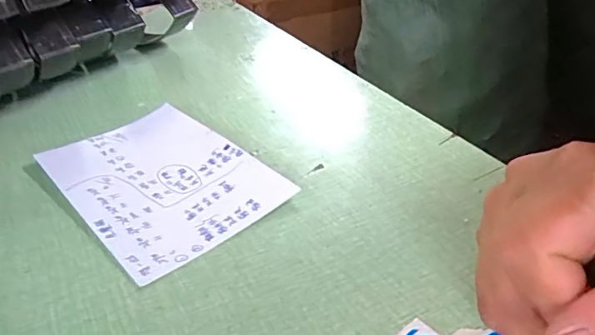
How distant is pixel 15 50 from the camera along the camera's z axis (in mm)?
356

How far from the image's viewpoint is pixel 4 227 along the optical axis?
27.7cm

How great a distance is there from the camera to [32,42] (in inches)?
14.29

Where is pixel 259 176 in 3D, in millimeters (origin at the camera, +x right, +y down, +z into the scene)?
(-23, 5, 295)

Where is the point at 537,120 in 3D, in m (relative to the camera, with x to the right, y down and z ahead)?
(0.671, -0.131, 1.368)

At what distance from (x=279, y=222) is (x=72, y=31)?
24.8cm

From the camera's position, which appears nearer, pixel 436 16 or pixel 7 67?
pixel 7 67

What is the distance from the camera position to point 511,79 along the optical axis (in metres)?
1.23

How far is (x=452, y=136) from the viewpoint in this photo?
331 mm

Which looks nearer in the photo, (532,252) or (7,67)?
(532,252)

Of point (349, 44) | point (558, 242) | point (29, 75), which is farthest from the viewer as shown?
point (349, 44)

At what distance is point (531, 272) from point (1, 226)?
0.890 feet

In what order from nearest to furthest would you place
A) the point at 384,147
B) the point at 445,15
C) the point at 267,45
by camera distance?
the point at 384,147, the point at 267,45, the point at 445,15

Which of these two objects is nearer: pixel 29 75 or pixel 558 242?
pixel 558 242

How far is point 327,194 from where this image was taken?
11.25 inches

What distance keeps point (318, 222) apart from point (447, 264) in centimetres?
7.0

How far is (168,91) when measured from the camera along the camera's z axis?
0.42 m

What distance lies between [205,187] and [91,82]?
212 mm

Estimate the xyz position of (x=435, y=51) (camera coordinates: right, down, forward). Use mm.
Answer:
(341, -288, 1213)

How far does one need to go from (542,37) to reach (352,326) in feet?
4.19

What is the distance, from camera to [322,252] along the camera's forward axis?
0.805 ft

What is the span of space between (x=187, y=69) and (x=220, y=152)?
16.8 cm

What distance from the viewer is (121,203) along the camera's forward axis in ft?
0.93
